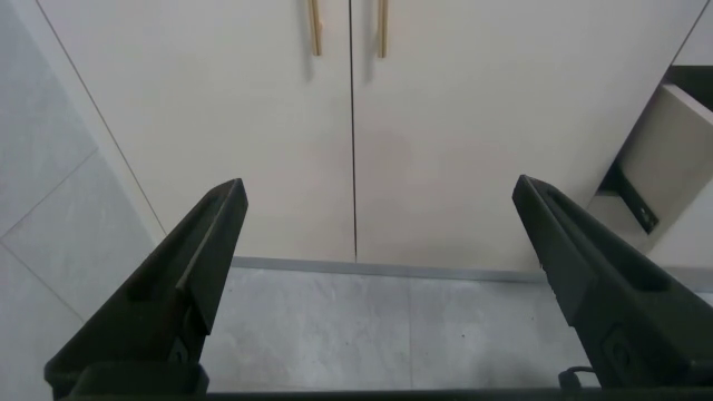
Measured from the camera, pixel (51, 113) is 51.9 cm away.
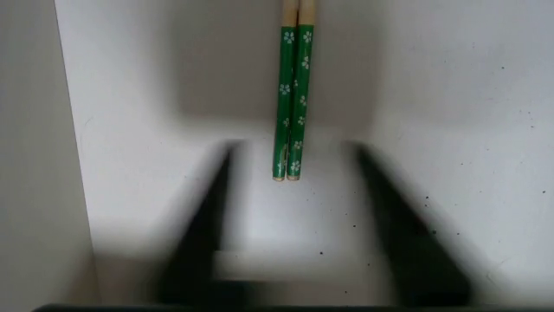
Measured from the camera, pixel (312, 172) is 16.1 cm away.
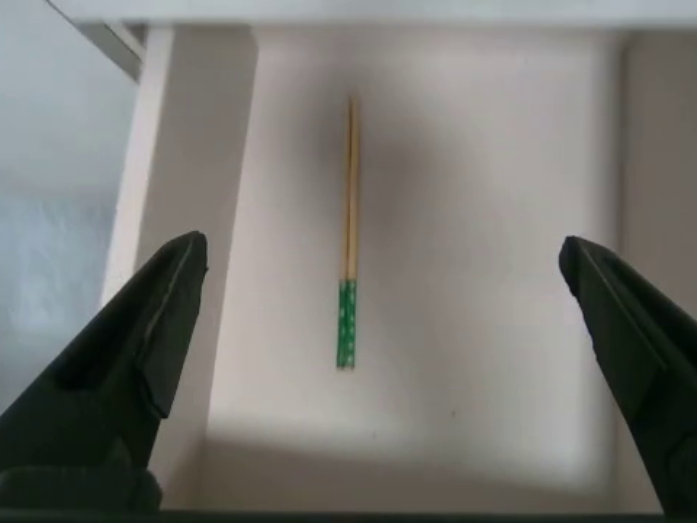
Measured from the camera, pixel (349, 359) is 40.1 cm away.
